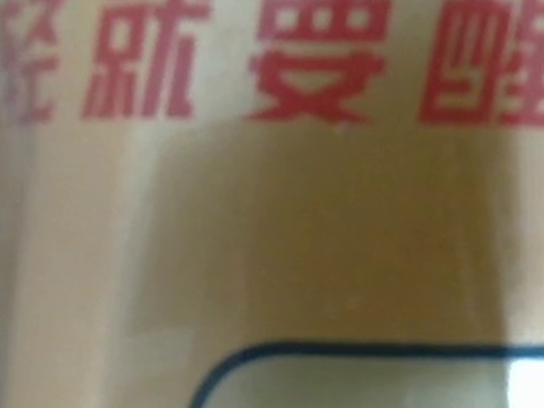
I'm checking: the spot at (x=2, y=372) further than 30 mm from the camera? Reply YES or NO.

YES

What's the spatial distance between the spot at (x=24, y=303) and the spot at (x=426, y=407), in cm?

I'd say 3.4 cm.

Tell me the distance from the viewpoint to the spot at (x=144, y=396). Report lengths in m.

The spot at (x=144, y=396) sits about 0.057 m away.

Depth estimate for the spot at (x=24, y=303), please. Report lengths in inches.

2.4 in from the camera.

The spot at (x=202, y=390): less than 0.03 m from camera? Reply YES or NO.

NO

